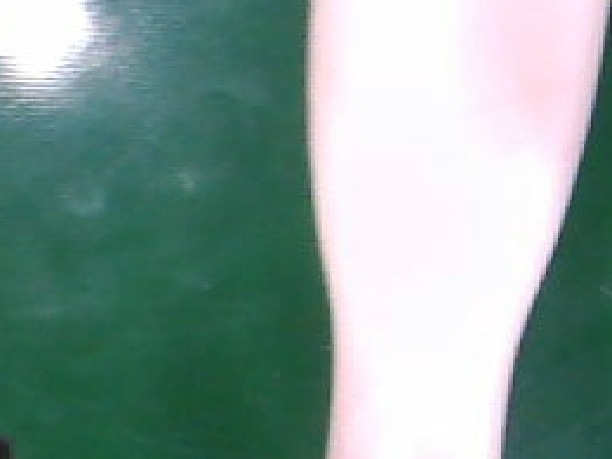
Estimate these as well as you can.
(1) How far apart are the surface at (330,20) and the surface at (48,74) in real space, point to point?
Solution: 73 mm.
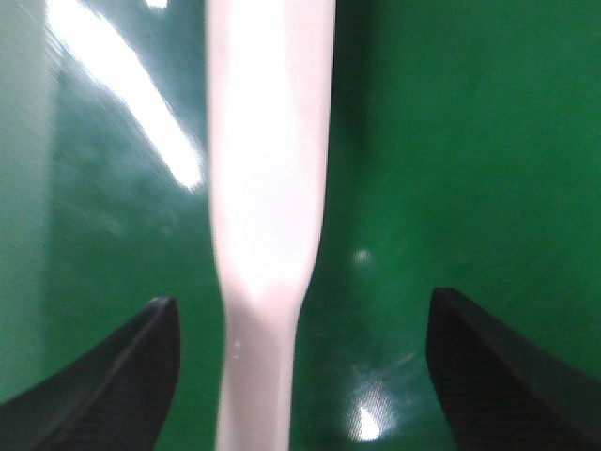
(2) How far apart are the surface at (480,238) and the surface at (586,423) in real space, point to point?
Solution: 149 mm.
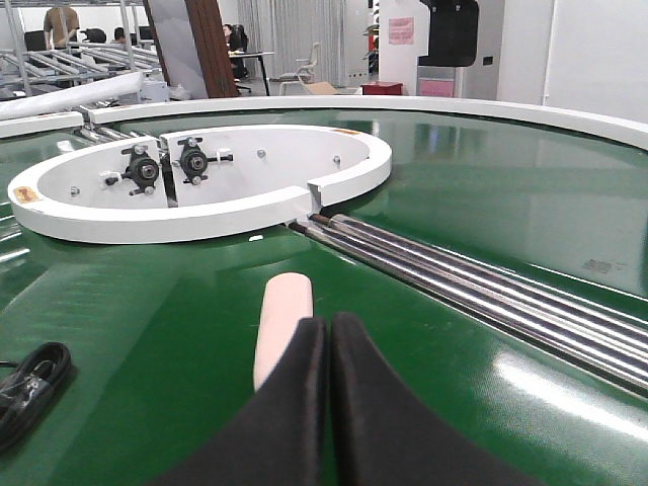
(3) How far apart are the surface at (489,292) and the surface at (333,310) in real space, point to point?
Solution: 156 mm.
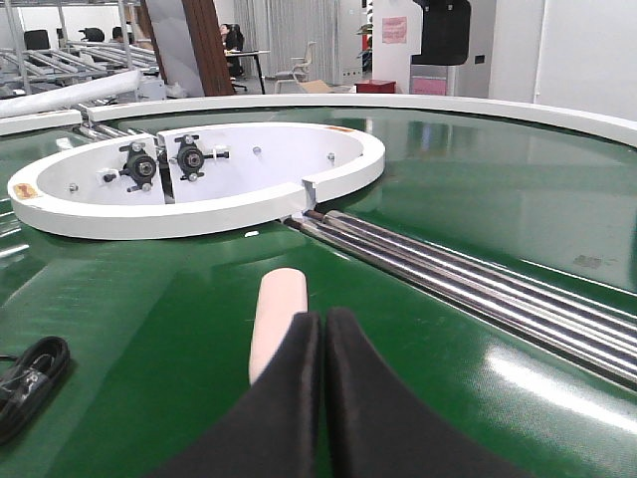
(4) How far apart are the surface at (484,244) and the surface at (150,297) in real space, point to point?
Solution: 386 mm.
